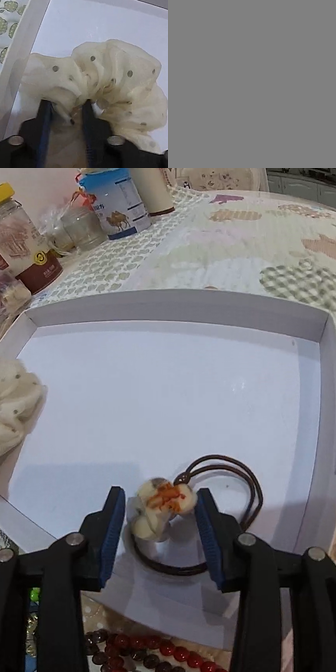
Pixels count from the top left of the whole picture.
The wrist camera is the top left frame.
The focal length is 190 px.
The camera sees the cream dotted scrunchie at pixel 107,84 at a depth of 12.2 centimetres.
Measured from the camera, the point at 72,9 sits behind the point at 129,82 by 5.1 centimetres.
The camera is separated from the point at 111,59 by 12.4 centimetres.
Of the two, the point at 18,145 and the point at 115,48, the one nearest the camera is the point at 18,145.
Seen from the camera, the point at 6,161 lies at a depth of 6.5 centimetres.
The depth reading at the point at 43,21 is 16.7 centimetres.
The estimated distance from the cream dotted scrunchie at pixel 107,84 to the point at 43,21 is 9.1 centimetres.
